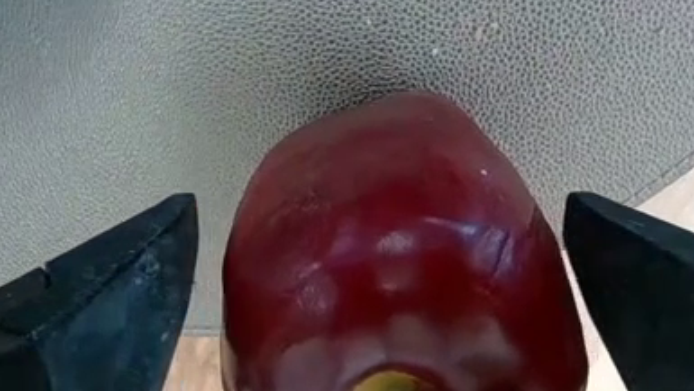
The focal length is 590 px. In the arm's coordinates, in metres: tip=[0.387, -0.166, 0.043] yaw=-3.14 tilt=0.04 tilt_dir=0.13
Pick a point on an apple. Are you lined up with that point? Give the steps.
Apple: at (401, 262)
Where the gripper would land: (383, 220)
Offset right in the image: about 0.001 m
Offset up in the image: about 0.008 m (measured in the arm's xy plane; from this camera angle, the point appears below the landing spot)
Image right, in the arm's axes = (cos(yaw), sin(yaw)) = (cos(-3.14), sin(-3.14)) = (-1.000, -0.002)
Image up, in the arm's axes = (-sin(yaw), cos(yaw)) = (0.002, -1.000)
Move = offset right * image right + offset up * image up = 0.001 * (-1.000, -0.002) + 0.008 * (0.002, -1.000) = (-0.001, -0.008) m
Goal = tip + move = (0.387, -0.166) + (-0.001, -0.008) = (0.386, -0.174) m
Distance to move = sqrt((-0.001)^2 + (-0.008)^2) = 0.008 m
Lined up (within 0.02 m)? 0.008 < 0.02, so yes
